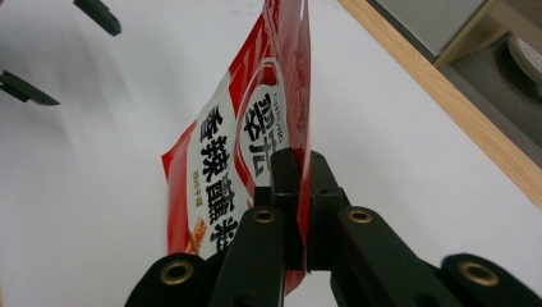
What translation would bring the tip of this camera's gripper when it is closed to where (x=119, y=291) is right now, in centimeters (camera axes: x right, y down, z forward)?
(-12.6, 10.1, 10.2)

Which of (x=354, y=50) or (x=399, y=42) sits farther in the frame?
(x=399, y=42)

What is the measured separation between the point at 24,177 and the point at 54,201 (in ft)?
0.124

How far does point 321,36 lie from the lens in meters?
0.412

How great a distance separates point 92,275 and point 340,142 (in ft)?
0.876

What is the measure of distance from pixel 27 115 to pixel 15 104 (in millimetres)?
20

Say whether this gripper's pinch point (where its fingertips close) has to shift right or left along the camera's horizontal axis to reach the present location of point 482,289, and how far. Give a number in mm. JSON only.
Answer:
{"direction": "right", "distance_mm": 30}

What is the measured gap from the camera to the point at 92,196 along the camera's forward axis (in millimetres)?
246

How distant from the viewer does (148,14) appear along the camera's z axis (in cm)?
37.3

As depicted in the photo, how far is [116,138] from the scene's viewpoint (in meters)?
0.277

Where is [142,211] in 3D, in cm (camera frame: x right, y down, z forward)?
(-11.4, 5.2, 24.7)

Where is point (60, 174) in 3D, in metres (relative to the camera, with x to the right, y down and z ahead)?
(-0.191, 0.020, 0.251)

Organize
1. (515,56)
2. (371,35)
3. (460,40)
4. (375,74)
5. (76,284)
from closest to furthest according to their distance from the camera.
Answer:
(76,284) < (375,74) < (371,35) < (460,40) < (515,56)

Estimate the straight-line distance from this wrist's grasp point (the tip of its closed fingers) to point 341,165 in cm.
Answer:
20.6

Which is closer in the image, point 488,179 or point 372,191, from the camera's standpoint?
point 372,191

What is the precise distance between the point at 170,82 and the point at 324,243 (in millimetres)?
298

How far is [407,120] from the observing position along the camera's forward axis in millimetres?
356

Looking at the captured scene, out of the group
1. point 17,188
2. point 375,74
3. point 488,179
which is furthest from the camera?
point 375,74

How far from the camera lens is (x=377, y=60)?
40.6cm

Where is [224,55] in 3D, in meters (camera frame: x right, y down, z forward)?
(-0.060, -0.126, 0.359)

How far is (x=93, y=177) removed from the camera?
0.836 feet

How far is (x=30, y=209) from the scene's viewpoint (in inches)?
9.15

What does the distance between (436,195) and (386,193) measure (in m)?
0.061

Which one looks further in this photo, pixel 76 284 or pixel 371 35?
pixel 371 35

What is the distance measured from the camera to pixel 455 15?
1206 millimetres

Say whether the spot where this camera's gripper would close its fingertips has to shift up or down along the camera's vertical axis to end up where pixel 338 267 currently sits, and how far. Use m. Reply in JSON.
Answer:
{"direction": "down", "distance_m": 0.024}

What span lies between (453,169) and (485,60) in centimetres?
159.7
